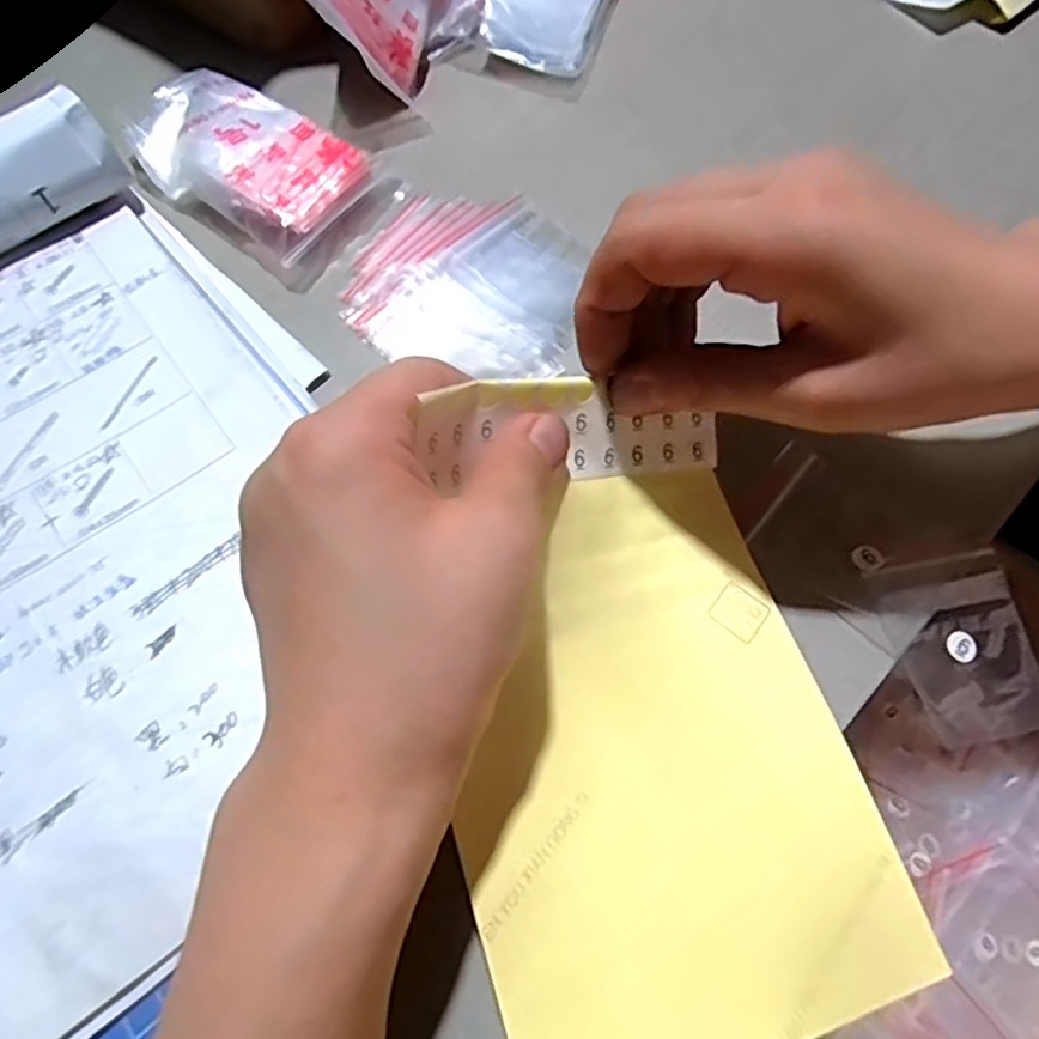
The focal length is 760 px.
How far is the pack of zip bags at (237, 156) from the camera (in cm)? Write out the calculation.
Edge pixels: (152, 93), (353, 204)
Real span ≈ 10.1 cm
Apparent span = √((353 - 152)² + (204 - 93)²) = 230 px
Distance from the camera = focal length · real span / apparent span = 760 · 10.1 / 230 = 33.4 cm
